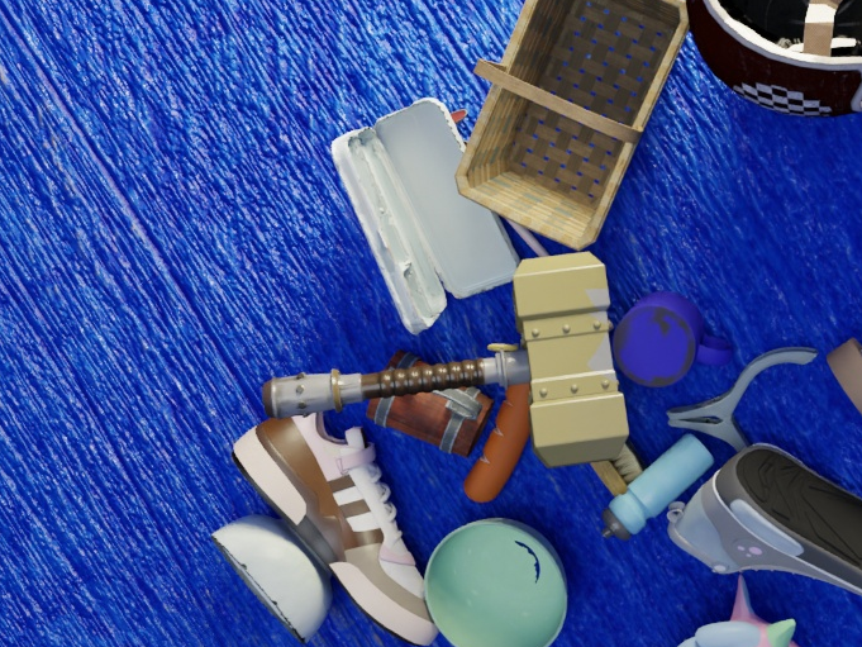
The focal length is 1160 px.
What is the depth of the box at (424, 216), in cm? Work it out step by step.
Opposite edges: (382, 118), (464, 298)
Physical span ~ 19.4 cm
Apparent span = sqrt((464 - 382)**2 + (298 - 118)**2) = 198 px
Distance from the camera = focal length * physical span / apparent span = 1160 * 19.4 / 198 = 113.7 cm
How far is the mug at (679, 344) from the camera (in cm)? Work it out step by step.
Opposite edges: (612, 345), (731, 345)
Physical span ~ 11.6 cm
Apparent span = 731 - 612 = 119 px
Distance from the camera = focal length * physical span / apparent span = 1160 * 11.6 / 119 = 113.1 cm
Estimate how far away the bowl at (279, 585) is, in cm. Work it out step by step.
Opposite edges: (228, 522), (320, 627)
Physical span ~ 14.8 cm
Apparent span = sqrt((320 - 228)**2 + (627 - 522)**2) = 140 px
Distance from the camera = focal length * physical span / apparent span = 1160 * 14.8 / 140 = 122.6 cm
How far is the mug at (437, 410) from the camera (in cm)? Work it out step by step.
Opposite edges: (387, 367), (488, 416)
Physical span ~ 11.5 cm
Apparent span = sqrt((488 - 387)**2 + (416 - 367)**2) = 112 px
Distance from the camera = focal length * physical span / apparent span = 1160 * 11.5 / 112 = 119.1 cm
